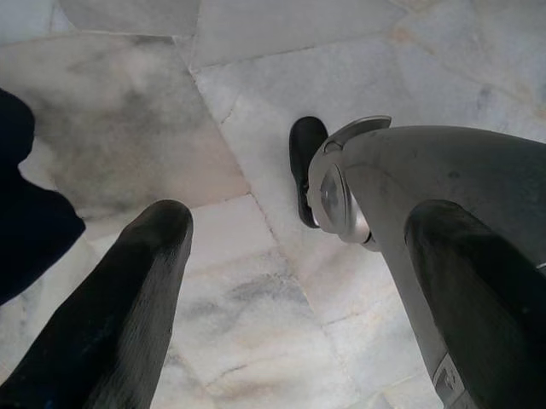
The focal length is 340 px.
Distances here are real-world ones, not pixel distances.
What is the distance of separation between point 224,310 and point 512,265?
2.028 ft

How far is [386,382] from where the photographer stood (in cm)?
68.4

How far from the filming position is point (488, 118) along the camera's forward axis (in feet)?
1.93

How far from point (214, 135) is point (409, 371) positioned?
0.59 m

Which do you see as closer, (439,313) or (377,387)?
(439,313)

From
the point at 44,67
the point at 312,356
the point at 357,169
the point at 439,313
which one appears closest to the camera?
the point at 439,313

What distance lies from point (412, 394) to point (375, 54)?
0.66 meters

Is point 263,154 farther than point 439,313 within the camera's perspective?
Yes

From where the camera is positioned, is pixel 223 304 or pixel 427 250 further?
pixel 223 304

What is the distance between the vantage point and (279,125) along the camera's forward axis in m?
0.57

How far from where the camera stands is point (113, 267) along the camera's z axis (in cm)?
6.6

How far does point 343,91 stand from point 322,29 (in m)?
0.10

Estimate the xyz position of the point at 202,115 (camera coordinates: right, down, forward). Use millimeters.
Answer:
(-123, -150, 562)

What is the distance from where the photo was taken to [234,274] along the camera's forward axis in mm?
623

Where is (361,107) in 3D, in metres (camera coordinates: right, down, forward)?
(0.141, -0.165, 0.573)

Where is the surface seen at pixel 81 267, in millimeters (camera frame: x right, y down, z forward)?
(-352, 111, 608)

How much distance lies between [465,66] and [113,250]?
2.143ft

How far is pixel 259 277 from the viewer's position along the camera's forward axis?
0.63 m

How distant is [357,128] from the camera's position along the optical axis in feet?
0.93

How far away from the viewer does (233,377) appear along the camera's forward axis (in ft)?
2.20

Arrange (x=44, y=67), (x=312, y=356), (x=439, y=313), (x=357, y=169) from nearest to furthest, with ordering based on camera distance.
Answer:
1. (x=439, y=313)
2. (x=357, y=169)
3. (x=44, y=67)
4. (x=312, y=356)

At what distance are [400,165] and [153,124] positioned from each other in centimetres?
49.1

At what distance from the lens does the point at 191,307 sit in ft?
2.07
